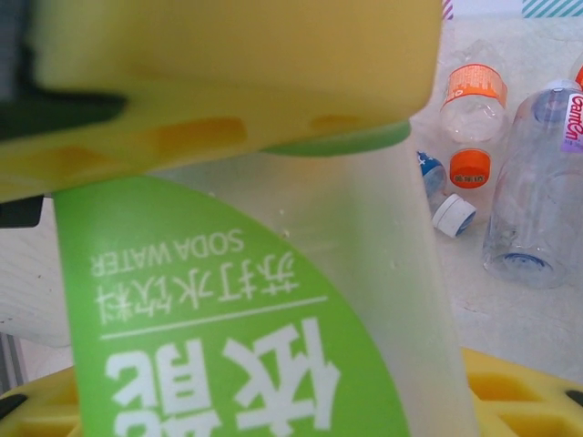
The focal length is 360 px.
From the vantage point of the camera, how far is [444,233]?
0.303 meters

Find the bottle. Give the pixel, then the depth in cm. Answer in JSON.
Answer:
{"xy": [274, 301], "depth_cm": 4.3}

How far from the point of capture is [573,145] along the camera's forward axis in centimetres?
24.7

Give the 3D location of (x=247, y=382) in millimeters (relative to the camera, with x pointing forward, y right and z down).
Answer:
(41, -5, 19)

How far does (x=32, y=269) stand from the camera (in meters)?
0.325

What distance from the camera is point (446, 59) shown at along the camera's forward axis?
1.461ft

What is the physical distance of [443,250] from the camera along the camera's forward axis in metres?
0.294

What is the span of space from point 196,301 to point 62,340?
444mm

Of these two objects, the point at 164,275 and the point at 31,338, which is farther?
the point at 31,338

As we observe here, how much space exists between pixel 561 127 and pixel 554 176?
0.043 meters

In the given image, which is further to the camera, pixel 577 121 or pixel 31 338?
pixel 31 338

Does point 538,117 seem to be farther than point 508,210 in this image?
Yes

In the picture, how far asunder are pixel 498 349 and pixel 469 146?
161 mm

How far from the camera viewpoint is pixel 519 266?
0.235 metres

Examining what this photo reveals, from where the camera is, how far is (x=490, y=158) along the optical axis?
0.960ft

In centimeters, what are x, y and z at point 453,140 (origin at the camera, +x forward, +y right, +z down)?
(30.9, 14.4, -6.9)

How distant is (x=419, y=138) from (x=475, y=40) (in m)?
0.181

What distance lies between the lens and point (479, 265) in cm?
27.4
